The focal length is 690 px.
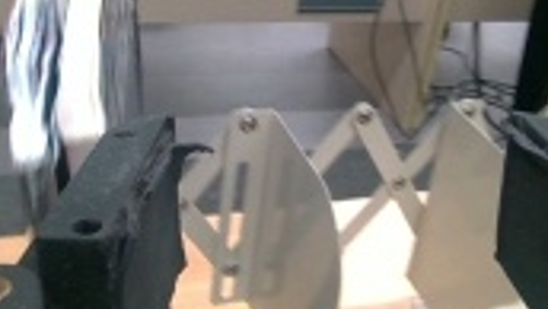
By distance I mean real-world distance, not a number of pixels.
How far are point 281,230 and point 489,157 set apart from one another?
0.383 feet

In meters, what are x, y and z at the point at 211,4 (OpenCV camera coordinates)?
(-0.142, -0.342, 1.565)

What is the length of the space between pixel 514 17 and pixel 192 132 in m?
0.914

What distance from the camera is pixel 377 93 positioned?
200.8 cm

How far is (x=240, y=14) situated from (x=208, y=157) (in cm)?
127.8

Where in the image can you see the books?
(71, 11)

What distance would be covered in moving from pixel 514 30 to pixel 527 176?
2144mm

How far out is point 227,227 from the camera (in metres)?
0.392

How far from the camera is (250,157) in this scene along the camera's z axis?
370 mm

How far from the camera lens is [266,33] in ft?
7.756

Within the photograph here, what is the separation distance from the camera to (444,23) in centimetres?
178.3

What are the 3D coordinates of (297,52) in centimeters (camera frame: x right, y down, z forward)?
(7.7, -33.6, 226.6)

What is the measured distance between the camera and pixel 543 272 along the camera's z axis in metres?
0.090

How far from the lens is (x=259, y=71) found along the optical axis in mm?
2120

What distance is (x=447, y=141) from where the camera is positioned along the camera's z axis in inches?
15.94
